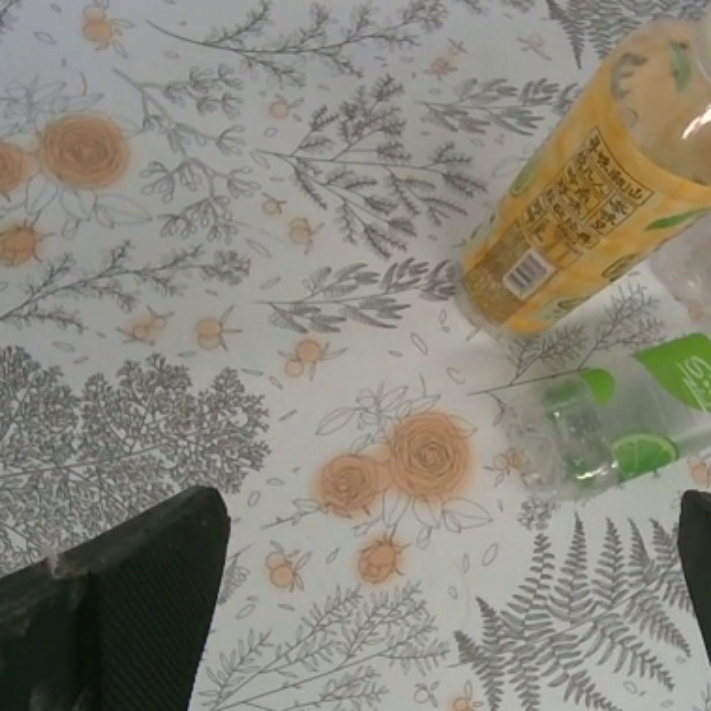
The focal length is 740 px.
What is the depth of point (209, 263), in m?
0.356
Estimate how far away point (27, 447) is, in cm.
31.9
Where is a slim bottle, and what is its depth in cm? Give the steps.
Position in the image: (593, 428)
Endpoints: (657, 346), (693, 453)
Size in pixels = √((693 - 657)² + (453 - 346)²) = 113 px
True size ≈ 5.3 cm
Distance from the camera = focal length · true size / size in pixels = 740 · 5.3 / 113 = 34.7 cm
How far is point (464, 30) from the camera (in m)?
0.419
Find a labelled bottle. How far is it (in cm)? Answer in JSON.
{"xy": [668, 132], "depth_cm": 22.2}
